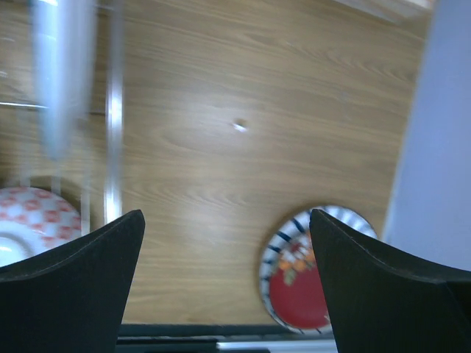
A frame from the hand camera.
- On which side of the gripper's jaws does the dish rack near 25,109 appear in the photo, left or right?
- Left.
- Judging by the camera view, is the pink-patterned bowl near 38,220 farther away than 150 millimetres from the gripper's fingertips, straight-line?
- Yes.
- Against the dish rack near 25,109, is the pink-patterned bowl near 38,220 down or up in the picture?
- Down.
